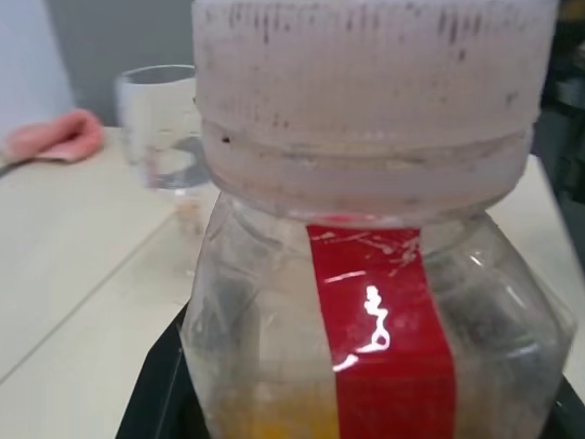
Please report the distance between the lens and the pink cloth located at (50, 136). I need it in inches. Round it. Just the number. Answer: 23
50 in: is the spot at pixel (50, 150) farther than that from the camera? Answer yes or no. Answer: no
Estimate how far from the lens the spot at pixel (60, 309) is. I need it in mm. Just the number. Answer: 329
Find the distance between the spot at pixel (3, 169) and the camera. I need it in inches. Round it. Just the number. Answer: 23
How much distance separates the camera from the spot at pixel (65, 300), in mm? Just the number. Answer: 338
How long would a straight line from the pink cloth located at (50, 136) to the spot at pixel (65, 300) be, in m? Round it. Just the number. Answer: 0.35
